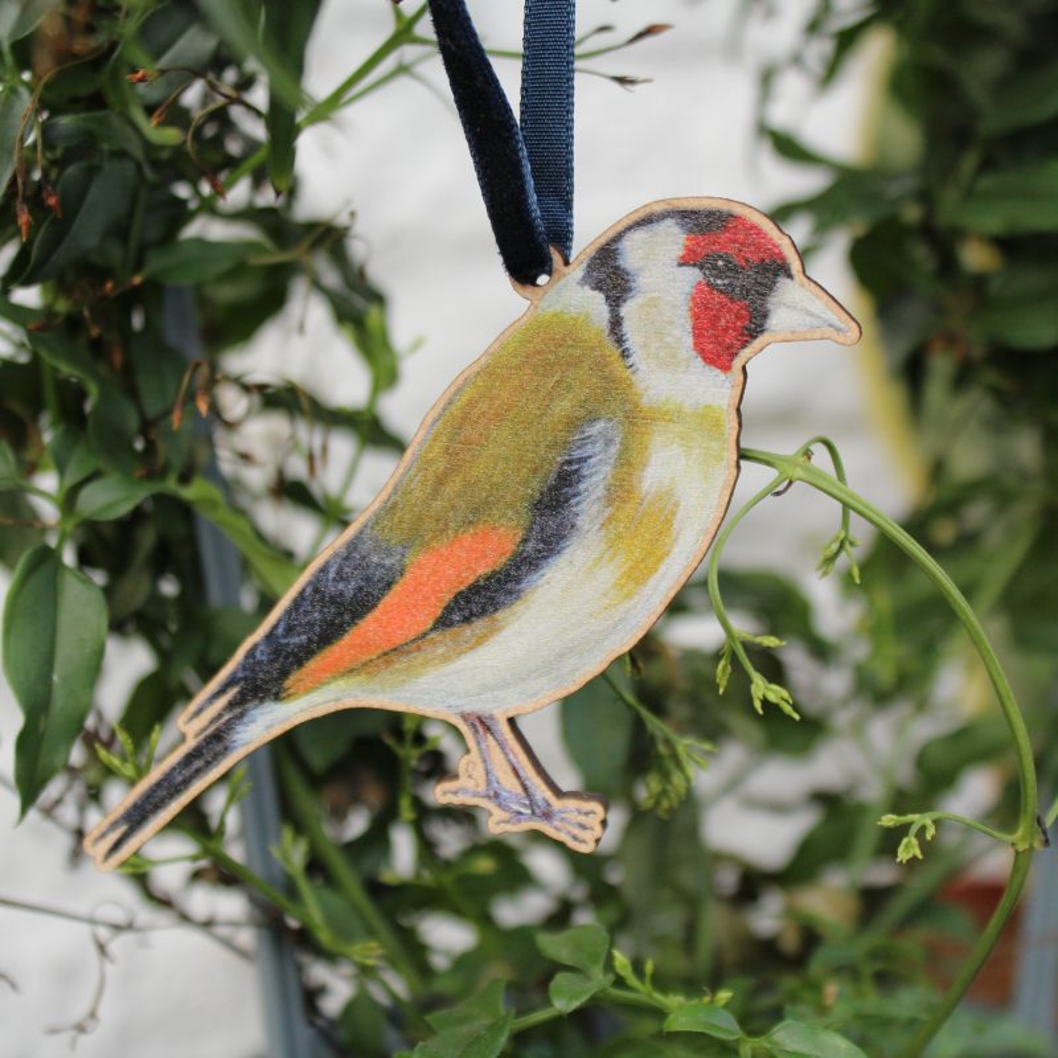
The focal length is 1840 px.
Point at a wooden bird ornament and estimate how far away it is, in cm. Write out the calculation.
Location: (524, 521)
Edges: (111, 865), (783, 236)
Span in pixels = sqrt((783 - 111)**2 + (865 - 236)**2) = 920 px
Actual span ~ 10.5 cm
Distance = focal length * actual span / span in pixels = 1840 * 10.5 / 920 = 21.0 cm
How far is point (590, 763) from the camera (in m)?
0.258
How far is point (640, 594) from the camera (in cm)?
20.7
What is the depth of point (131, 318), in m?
0.251
